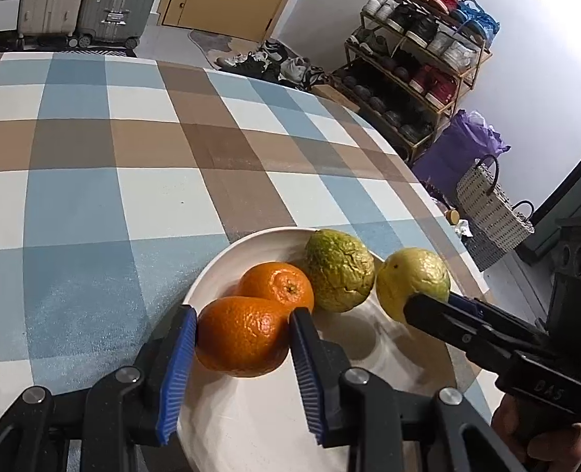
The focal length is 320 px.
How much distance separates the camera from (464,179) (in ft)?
4.016

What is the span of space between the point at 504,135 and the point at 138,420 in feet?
6.686

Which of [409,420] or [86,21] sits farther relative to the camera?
[86,21]

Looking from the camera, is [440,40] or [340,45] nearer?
[440,40]

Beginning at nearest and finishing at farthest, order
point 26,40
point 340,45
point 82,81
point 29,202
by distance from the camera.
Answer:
point 29,202 < point 82,81 < point 26,40 < point 340,45

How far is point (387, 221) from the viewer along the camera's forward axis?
0.394 meters

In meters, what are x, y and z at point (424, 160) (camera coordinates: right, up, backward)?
(0.740, 0.399, -1.603)

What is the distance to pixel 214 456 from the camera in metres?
0.133

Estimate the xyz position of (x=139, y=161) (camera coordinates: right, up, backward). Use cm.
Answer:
(-12.8, 6.5, -24.9)

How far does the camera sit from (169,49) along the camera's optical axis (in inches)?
66.85

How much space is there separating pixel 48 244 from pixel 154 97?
0.754ft

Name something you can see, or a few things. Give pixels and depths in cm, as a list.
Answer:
- white round plate (251, 468): 13.9 cm
- round orange (243, 335): 12.6 cm

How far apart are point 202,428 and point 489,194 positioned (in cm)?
128.1

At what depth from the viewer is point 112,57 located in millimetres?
340

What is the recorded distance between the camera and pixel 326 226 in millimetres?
320

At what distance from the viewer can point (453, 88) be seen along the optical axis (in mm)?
1459

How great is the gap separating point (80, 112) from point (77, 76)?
85 millimetres

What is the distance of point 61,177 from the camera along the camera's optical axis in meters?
0.197
